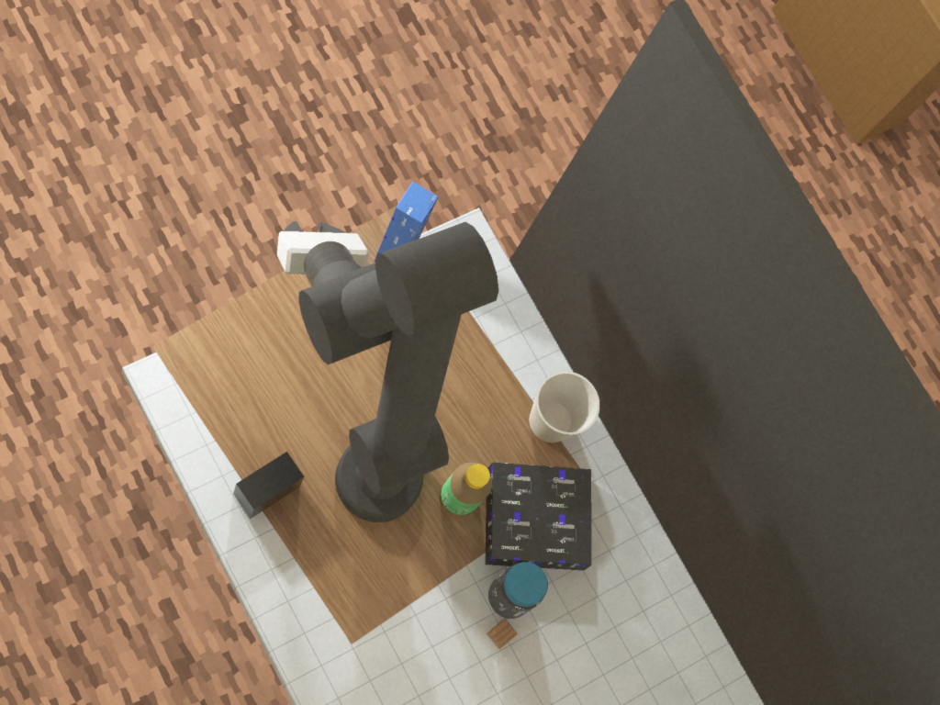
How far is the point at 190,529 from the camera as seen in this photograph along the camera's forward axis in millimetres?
2797

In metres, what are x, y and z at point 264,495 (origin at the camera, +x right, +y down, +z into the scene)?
(-0.264, 0.184, 2.070)

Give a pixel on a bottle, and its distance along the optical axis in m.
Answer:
(465, 489), 2.078 m

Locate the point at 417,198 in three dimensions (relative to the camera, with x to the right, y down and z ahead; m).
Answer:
(-0.069, -0.200, 2.095)

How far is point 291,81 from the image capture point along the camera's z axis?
310.5 cm

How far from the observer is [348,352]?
1.752 metres

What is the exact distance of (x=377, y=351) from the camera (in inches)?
87.56

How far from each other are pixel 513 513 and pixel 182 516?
86.1cm

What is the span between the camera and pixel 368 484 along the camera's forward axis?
6.590 feet

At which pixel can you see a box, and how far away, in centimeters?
(408,218), 209.2 centimeters

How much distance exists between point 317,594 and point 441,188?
118.8cm

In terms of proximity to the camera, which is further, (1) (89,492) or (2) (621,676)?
(1) (89,492)

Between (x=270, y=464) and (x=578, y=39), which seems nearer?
(x=270, y=464)

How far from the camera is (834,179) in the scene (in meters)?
3.287

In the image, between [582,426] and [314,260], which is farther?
[582,426]

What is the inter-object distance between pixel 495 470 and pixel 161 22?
4.490ft

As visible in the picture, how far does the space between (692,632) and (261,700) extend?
2.875 ft

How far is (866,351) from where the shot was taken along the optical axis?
1.906 meters

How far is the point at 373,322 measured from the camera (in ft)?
5.574
